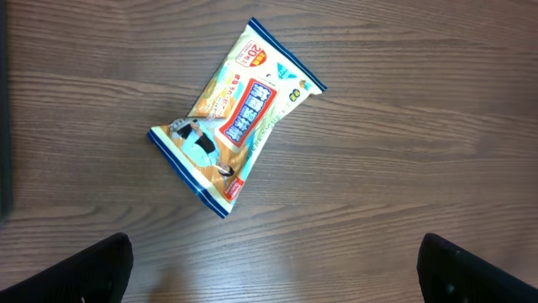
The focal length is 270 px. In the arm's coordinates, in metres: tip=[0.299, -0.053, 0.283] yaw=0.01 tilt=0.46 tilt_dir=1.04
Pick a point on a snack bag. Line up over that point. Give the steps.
Snack bag: at (210, 143)
Where the gripper would land: (217, 166)
Gap right in the picture ≈ -0.009 m
Gap up in the picture ≈ 0.028 m
Picture right, in the arm's axes = (cos(yaw), sin(yaw)) = (cos(0.01), sin(0.01)) = (1.000, 0.010)
Picture up, in the arm's axes = (-sin(yaw), cos(yaw)) = (-0.010, 1.000)
Move = gap right × picture right + gap up × picture up = -0.009 × (1.000, 0.010) + 0.028 × (-0.010, 1.000) = (-0.009, 0.028) m
Goal = tip + move = (0.299, -0.053) + (-0.009, 0.028) = (0.290, -0.025) m
Length of the move = √((-0.009)² + 0.028²) = 0.029 m
Lined up to begin with (within 0.02 m)? 0.029 ≥ 0.02, so no
